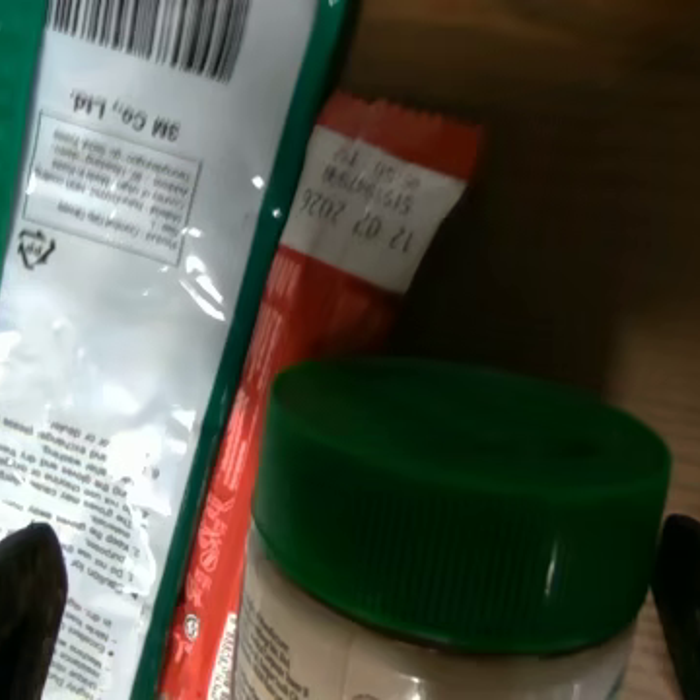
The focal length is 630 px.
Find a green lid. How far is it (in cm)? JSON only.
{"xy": [461, 487], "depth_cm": 8.0}
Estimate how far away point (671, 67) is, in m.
0.123
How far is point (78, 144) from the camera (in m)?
0.126
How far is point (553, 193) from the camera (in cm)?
13.0
